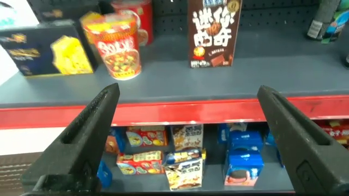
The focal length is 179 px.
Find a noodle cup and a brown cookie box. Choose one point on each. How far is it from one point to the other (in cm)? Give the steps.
Noodle cup: pixel (118, 44), depth ≈ 30.5 cm
Brown cookie box: pixel (214, 33), depth ≈ 32.7 cm
Gap in the image plane ≈ 17.2 cm
Depth gap = 32.7 - 30.5 = 2.2 cm
Distance = sqrt(gap in the image plane^2 + depth gap^2) = sqrt(17.2^2 + 2.2^2) = 17.3 cm
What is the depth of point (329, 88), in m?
0.311
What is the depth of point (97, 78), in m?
0.378
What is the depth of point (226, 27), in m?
0.322
